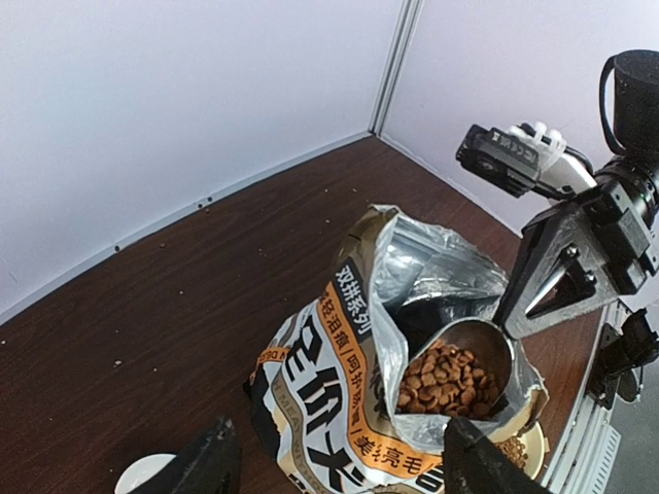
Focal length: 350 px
How far would the fingers have to move in a straight line to touch the metal scoop located at (x=465, y=355)?

133 millimetres

